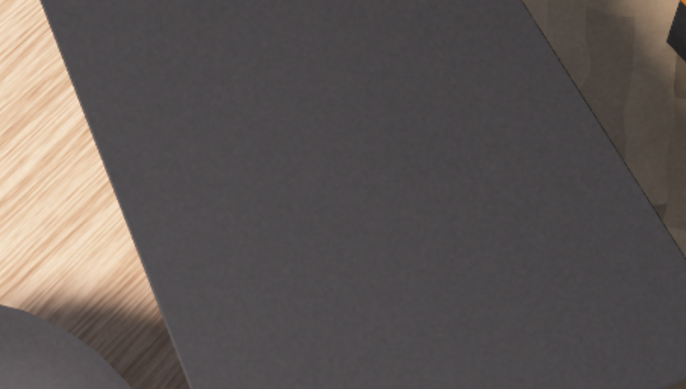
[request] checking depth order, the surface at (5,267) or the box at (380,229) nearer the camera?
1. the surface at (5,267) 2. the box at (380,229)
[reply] 2. the box at (380,229)
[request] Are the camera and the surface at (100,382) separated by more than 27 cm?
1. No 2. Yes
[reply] 2. Yes
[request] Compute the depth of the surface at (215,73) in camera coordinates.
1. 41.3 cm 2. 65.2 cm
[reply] 1. 41.3 cm
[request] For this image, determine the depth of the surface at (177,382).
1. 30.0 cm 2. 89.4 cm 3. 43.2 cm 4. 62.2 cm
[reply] 3. 43.2 cm
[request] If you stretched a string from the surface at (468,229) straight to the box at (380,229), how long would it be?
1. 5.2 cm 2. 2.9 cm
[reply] 2. 2.9 cm
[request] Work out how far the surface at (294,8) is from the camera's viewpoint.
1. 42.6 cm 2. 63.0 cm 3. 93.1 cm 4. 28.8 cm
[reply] 1. 42.6 cm
